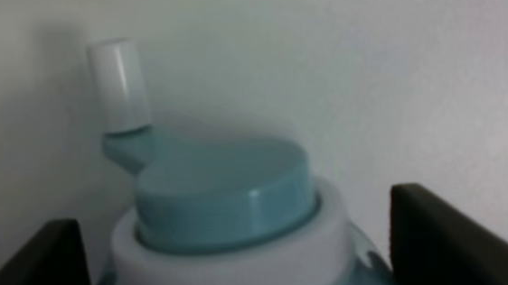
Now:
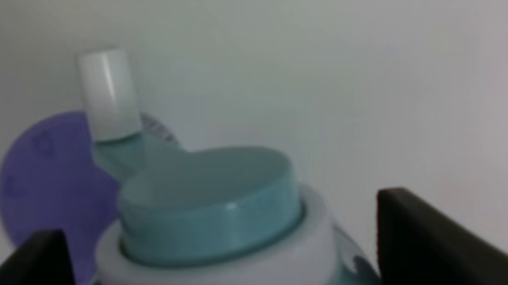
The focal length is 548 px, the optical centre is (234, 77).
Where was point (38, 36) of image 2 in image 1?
out of view
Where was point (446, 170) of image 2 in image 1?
out of view
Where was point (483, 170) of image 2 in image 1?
out of view
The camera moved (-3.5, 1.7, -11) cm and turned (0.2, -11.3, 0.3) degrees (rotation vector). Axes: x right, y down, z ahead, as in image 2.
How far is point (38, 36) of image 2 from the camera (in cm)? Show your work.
In image 1: out of view, so can't triangulate
Depth by eye ~ 24.3 cm
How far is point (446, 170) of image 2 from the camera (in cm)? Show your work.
In image 1: out of view, so can't triangulate
Depth by eye ~ 22.8 cm
